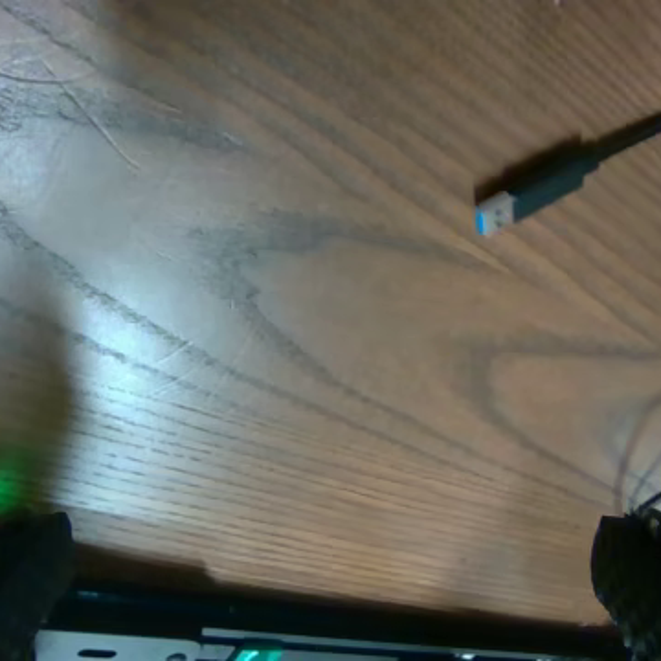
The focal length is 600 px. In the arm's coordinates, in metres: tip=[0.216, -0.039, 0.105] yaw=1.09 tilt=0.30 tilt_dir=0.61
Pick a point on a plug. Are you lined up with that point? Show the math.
Plug: at (526, 199)
Spot straight below the gripper: (238, 238)
Offset right in the image ≈ 0.097 m
Offset up in the image ≈ 0.007 m
Image right, in the arm's axes = (cos(yaw), sin(yaw)) = (cos(1.09), sin(1.09)) = (0.462, 0.887)
Image up, in the arm's axes = (-sin(yaw), cos(yaw)) = (-0.887, 0.462)
Move = offset right · image right + offset up · image up = 0.097 · (0.462, 0.887) + 0.007 · (-0.887, 0.462) = (0.039, 0.089) m
New position = tip + move = (0.216, -0.039) + (0.039, 0.089) = (0.255, 0.050) m
Length of the move = √(0.039² + 0.089²) = 0.097 m
Lined up (within 0.02 m)? 0.097 ≥ 0.02, so no
